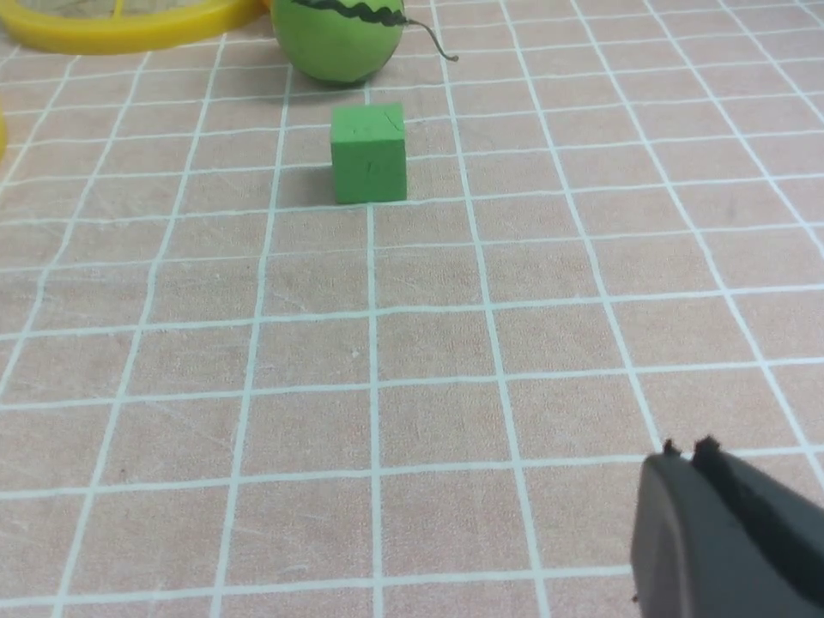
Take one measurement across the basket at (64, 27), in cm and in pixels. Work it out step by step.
Physical size ≈ 15.9 cm
Edges: (6, 27), (238, 27)
Size in pixels = 238 - 6 = 232 px
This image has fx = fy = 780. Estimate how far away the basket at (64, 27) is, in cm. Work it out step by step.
Distance from the camera = focal length * physical size / size in pixels = 780 * 15.9 / 232 = 53.5 cm
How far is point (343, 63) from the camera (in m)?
0.438
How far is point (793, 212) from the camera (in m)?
0.354
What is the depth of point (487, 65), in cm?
47.4
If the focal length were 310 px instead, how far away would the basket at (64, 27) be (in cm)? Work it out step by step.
Distance from the camera = focal length * physical size / size in pixels = 310 * 15.9 / 232 = 21.2 cm
